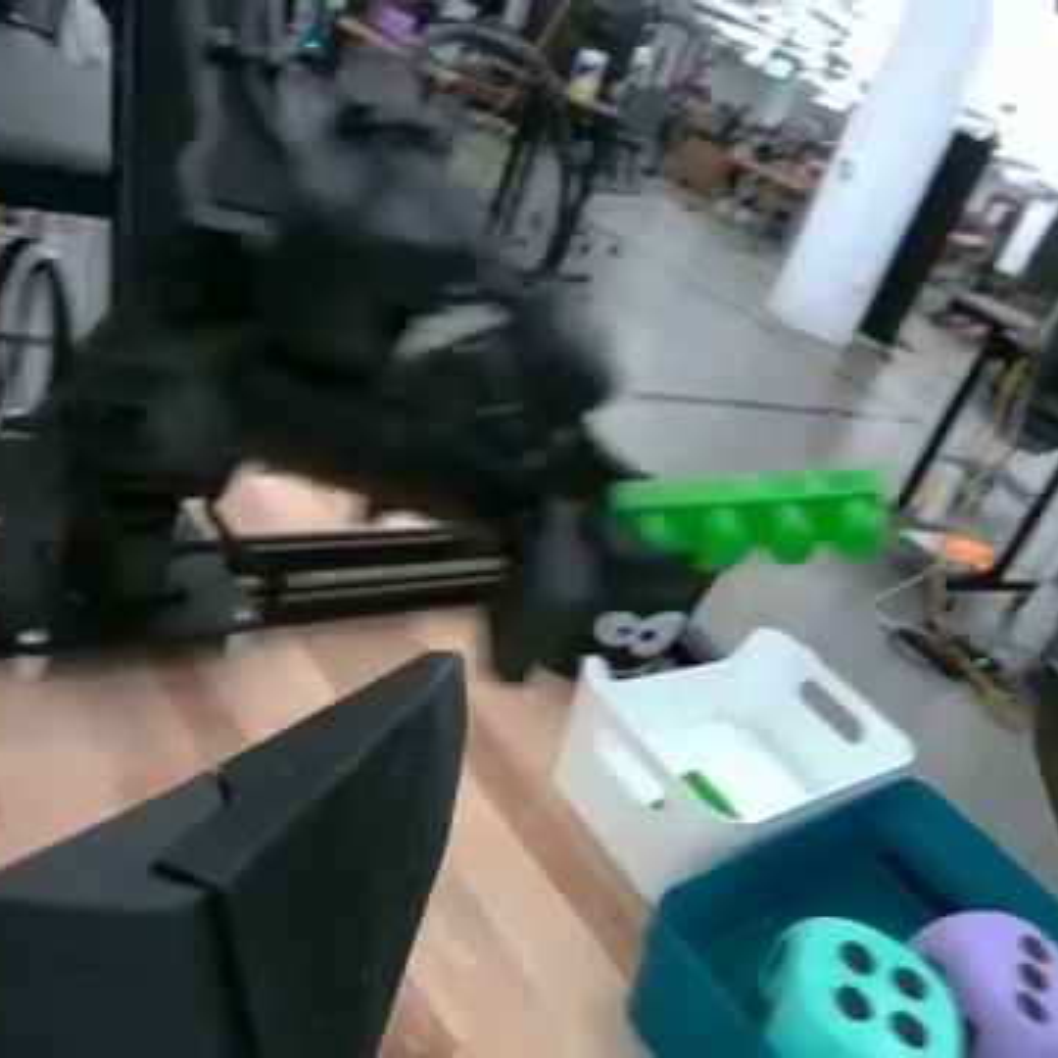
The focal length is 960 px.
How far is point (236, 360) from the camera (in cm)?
33.8
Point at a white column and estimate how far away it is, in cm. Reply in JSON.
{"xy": [903, 121], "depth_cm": 544.0}
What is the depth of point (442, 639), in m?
0.653
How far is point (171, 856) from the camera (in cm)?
6.1
